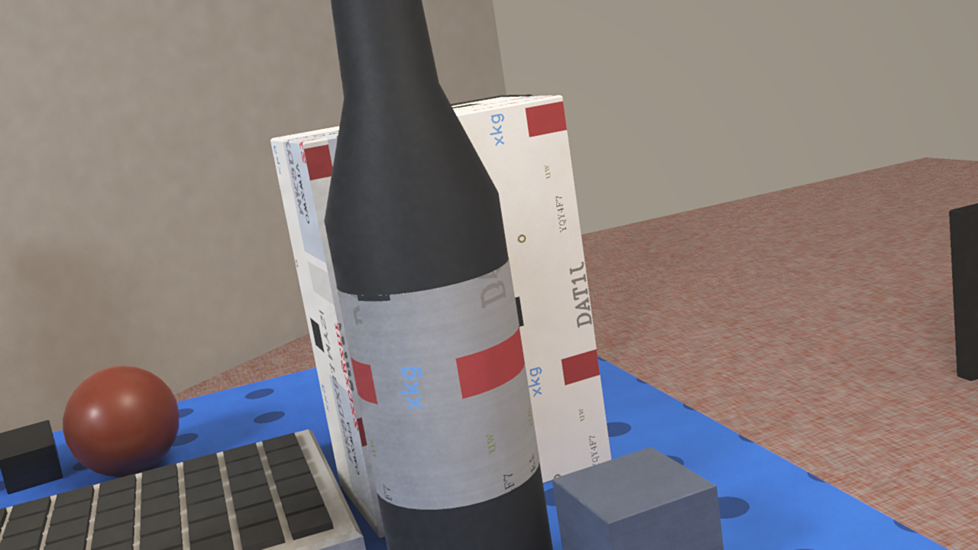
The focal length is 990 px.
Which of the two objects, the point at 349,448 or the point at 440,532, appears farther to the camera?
the point at 349,448

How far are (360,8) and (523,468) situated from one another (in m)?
0.161

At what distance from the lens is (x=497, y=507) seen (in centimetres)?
33.2

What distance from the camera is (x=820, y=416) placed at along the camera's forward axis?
2.541m

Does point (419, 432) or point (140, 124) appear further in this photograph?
point (140, 124)

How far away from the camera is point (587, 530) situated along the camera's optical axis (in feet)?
1.047

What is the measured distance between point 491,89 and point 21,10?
8.626 feet

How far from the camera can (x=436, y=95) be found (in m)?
0.319

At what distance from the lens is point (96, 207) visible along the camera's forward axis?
3338 millimetres

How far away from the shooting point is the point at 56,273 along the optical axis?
10.557 ft

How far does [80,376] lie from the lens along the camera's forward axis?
129.54 inches

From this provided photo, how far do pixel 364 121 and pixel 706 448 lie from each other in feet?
0.733

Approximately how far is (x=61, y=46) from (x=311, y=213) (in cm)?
323.2

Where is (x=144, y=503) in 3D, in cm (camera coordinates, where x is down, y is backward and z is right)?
(10.0, -43.1, -15.1)

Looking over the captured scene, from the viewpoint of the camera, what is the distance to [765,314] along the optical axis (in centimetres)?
345.0

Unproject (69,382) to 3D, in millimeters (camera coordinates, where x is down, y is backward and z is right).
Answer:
(355, -3256, -1387)
